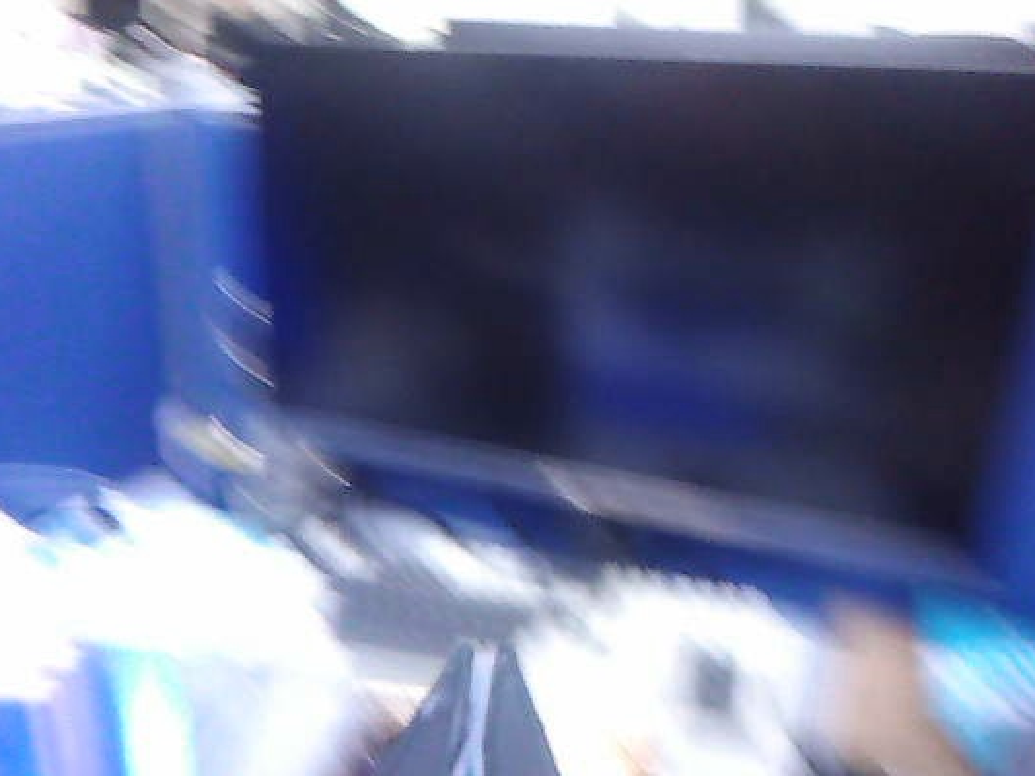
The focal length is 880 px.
Sanity check: how long is the dark monitor near (738, 279) really? No need to be exact. Don't use digits. fifty-seven centimetres
Does the dark monitor near (738, 279) fit in 78 centimetres of space side to side? True or false? true
